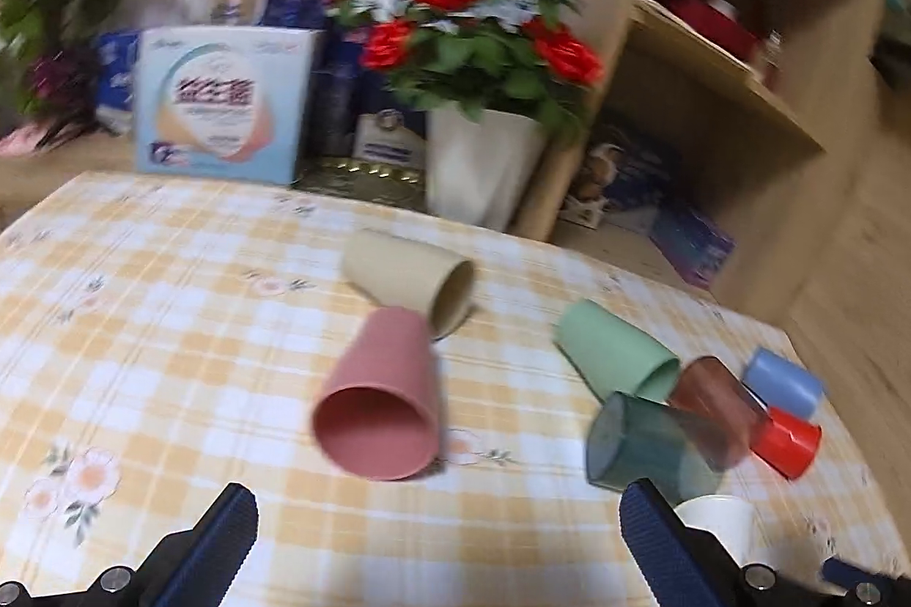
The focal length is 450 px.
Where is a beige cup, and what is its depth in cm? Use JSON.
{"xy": [410, 278], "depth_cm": 34.2}
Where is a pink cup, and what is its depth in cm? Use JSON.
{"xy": [381, 407], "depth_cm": 28.4}
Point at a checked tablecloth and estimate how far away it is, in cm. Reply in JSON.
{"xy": [160, 338], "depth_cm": 29.5}
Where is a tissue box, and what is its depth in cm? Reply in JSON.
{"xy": [222, 101], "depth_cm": 51.6}
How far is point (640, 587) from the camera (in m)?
0.241
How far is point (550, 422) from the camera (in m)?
0.338
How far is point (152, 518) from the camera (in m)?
0.198
